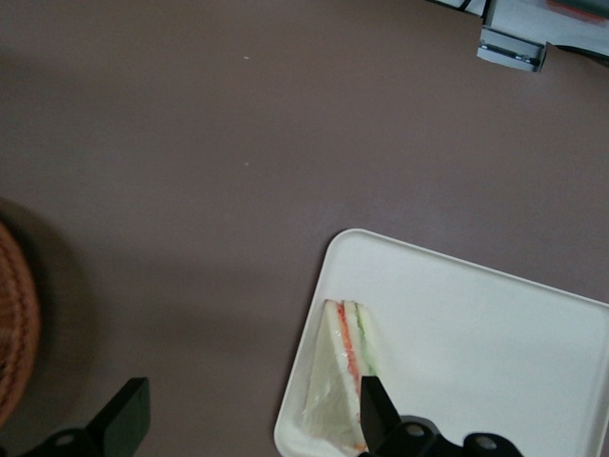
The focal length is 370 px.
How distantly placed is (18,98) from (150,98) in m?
0.136

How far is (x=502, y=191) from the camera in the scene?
0.436 meters

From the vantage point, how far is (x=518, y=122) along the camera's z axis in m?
0.441

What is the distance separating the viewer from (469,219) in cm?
43.0

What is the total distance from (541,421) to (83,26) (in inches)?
26.87

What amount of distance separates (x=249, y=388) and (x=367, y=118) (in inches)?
13.01

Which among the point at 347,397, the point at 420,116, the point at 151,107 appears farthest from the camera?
the point at 420,116

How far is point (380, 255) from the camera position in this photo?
0.417 meters

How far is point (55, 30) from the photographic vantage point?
1.310ft

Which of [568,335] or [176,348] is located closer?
[176,348]

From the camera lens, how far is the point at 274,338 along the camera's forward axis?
0.405 metres

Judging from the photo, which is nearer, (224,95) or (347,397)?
(347,397)

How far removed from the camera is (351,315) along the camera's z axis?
406 millimetres

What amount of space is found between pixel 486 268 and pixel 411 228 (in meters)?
0.100

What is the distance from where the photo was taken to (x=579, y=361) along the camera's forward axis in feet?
1.421

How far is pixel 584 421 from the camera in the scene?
1.411 feet

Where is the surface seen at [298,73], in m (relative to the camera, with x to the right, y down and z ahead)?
(-0.010, -0.182, 0.420)

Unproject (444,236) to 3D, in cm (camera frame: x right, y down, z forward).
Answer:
(15.9, 0.4, 42.7)

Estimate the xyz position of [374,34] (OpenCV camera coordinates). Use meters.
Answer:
(0.079, -0.233, 0.431)

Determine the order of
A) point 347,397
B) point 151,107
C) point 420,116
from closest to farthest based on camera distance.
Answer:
1. point 347,397
2. point 151,107
3. point 420,116

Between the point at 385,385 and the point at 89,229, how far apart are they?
36.4cm

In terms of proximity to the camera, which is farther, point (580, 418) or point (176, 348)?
point (580, 418)

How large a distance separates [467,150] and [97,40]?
17.17 inches
